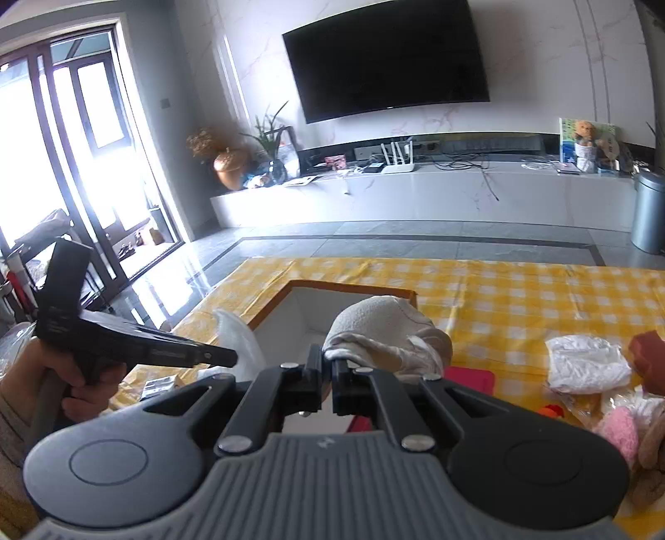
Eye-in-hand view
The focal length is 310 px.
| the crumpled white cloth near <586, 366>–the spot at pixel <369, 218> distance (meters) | 1.74 |
